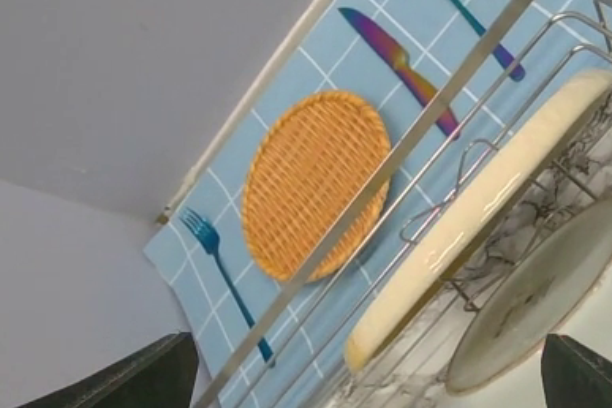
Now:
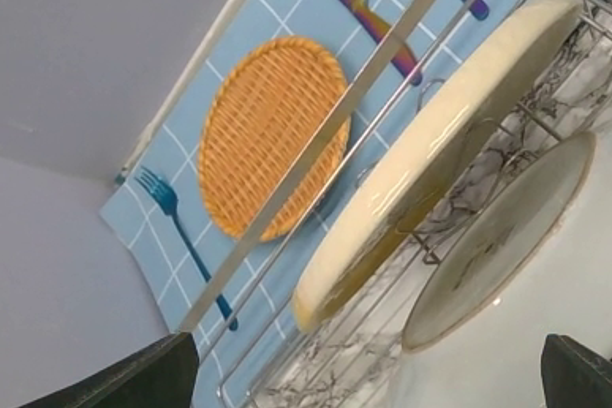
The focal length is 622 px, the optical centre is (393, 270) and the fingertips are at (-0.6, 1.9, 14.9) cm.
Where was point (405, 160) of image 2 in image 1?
[460, 221]
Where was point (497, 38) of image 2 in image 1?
[544, 114]
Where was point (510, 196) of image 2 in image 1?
[547, 251]
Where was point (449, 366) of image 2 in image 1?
out of view
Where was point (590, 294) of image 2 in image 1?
out of view
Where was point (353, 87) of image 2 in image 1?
[400, 146]
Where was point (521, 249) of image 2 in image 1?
[562, 302]
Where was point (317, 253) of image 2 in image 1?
[374, 303]
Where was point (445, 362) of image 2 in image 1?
[490, 406]
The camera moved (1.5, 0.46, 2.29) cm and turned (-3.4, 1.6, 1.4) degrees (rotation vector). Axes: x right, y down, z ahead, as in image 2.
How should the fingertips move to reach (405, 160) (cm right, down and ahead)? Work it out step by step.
Same point in image 1: (460, 221)
Lens distortion: small
Without the rotation = (460, 221) rotated by (3.4, -1.6, -1.4) degrees = (441, 182)
Disparity in x = 441 − 405 = 36 px
Pixels from centre = 441 − 393 = 48 px
Depth = (focal length × move right − pixels from centre × move ahead) ÷ disparity = (622 × 1.5 − 48 × 2.29) ÷ 36 = (933 − 109.92) ÷ 36 = 823.08 ÷ 36 = 22.9 cm
Right of the camera = (x − centre x) × depth ÷ focal length = (405 − 393) × 22.9 ÷ 622 = 0.4 cm
Down from the camera = (y − centre y) × depth ÷ focal length = (160 − 270) × 22.9 ÷ 622 = -4.0 cm
From the fingertips = (right, down, depth) − fingertips = (0.4, -4.0, 22.9) − (-0.6, 1.9, 14.9) = (1.0, -5.9, 8.0) cm
Would the fingertips close on that exact spot? no
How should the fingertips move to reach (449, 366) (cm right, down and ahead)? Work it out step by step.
Same point in image 1: out of view, so can't triangulate
Depth ≈ 23.4 cm
Right of the camera = (x − centre x) × depth ÷ focal length = (449 − 393) × 23.4 ÷ 622 = 2.1 cm
Down from the camera = (y − centre y) × depth ÷ focal length = (366 − 270) × 23.4 ÷ 622 = 3.6 cm
From the fingertips = (right, down, depth) − fingertips = (2.1, 3.6, 23.4) − (-0.6, 1.9, 14.9) = (2.7, 1.7, 8.5) cm
Would the fingertips close on that exact spot? no
